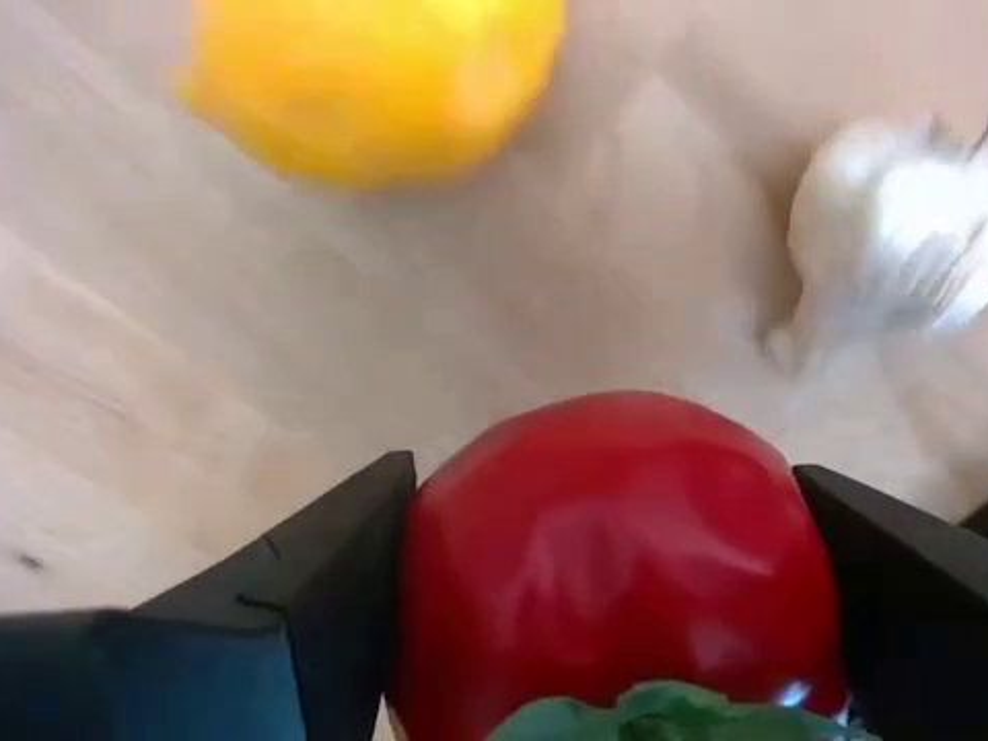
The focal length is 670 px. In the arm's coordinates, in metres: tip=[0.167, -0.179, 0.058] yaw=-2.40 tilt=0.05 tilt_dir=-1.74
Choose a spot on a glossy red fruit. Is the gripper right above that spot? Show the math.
Glossy red fruit: pixel (616, 558)
Spot straight below the gripper: (623, 487)
Gap right in the picture ≈ -0.005 m
Gap up in the picture ≈ 0.007 m (measured in the arm's xy plane; from this camera angle, the point appears below the landing spot)
Picture right, in the arm's axes = (cos(yaw), sin(yaw)) = (cos(-2.40), sin(-2.40)) = (-0.737, -0.675)
Picture up, in the arm's axes = (-sin(yaw), cos(yaw)) = (0.675, -0.737)
Move = gap right × picture right + gap up × picture up = -0.005 × (-0.737, -0.675) + 0.007 × (0.675, -0.737) = (0.008, -0.002) m
Target = tip + move = (0.167, -0.179) + (0.008, -0.002) = (0.175, -0.181) m
Length of the move = √(0.008² + (-0.002)²) = 0.008 m
Lined up (within 0.02 m)? 0.008 < 0.02, so yes
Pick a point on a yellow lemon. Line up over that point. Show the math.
Yellow lemon: pixel (373, 91)
Spot straight below the gripper: (623, 487)
Gap right in the picture ≈ -0.039 m
Gap up in the picture ≈ 0.061 m
Picture right, in the arm's axes = (cos(yaw), sin(yaw)) = (cos(-2.40), sin(-2.40)) = (-0.737, -0.675)
Picture up, in the arm's axes = (-sin(yaw), cos(yaw)) = (0.675, -0.737)
Move = gap right × picture right + gap up × picture up = -0.039 × (-0.737, -0.675) + 0.061 × (0.675, -0.737) = (0.070, -0.019) m
Target = tip + move = (0.167, -0.179) + (0.070, -0.019) = (0.237, -0.198) m
Length of the move = √(0.070² + (-0.019)²) = 0.073 m
Already lined up (within 0.02 m)? 0.073 ≥ 0.02, so no
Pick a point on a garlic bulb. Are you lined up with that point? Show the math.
Garlic bulb: pixel (912, 204)
Spot straight below the gripper: (623, 487)
Gap right in the picture ≈ 0.055 m
Gap up in the picture ≈ 0.043 m
Picture right, in the arm's axes = (cos(yaw), sin(yaw)) = (cos(-2.40), sin(-2.40)) = (-0.737, -0.675)
Picture up, in the arm's axes = (-sin(yaw), cos(yaw)) = (0.675, -0.737)
Move = gap right × picture right + gap up × picture up = 0.055 × (-0.737, -0.675) + 0.043 × (0.675, -0.737) = (-0.012, -0.069) m
Target = tip + move = (0.167, -0.179) + (-0.012, -0.069) = (0.155, -0.248) m
Length of the move = √((-0.012)² + (-0.069)²) = 0.070 m
Lined up (within 0.02 m)? 0.070 ≥ 0.02, so no
